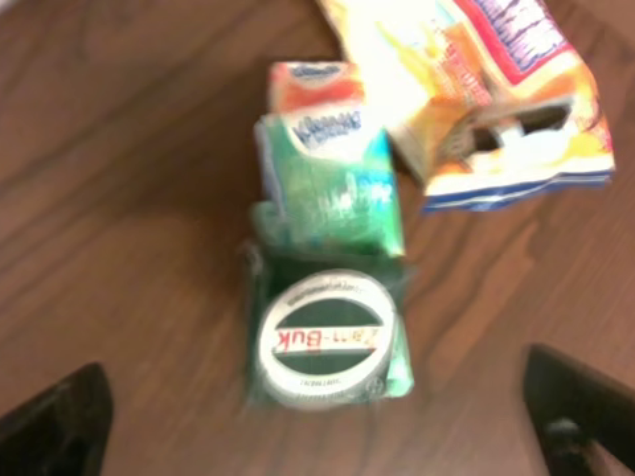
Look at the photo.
> Tell me the distance between the camera and point (388, 82).
1) 35 cm
2) 25 cm
2) 25 cm
> How far does point (70, 439) lie from the point of view of this shot?
1) 8 cm
2) 5 cm
1) 8 cm
> Point (28, 90) is how far from the camera?
1) 108 cm
2) 25 cm
3) 52 cm
2) 25 cm
> What is the distance between the camera and point (90, 158)?
1) 56 cm
2) 25 cm
3) 37 cm
2) 25 cm
